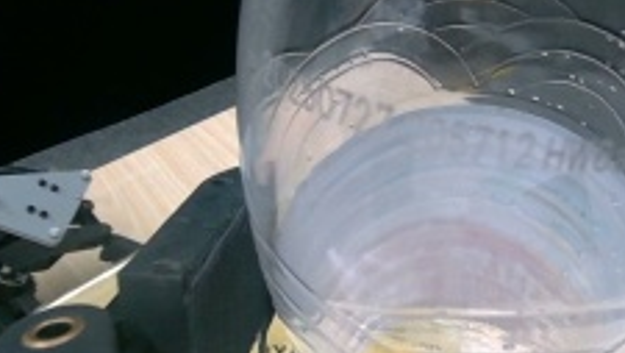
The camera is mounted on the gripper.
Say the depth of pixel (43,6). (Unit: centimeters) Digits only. 74.9
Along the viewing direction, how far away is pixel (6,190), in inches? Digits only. 14.1
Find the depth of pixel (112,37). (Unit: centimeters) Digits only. 82.7
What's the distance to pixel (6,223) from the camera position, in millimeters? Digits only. 348
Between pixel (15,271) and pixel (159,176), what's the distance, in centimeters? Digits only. 19.2
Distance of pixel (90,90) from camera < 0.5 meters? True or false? False.
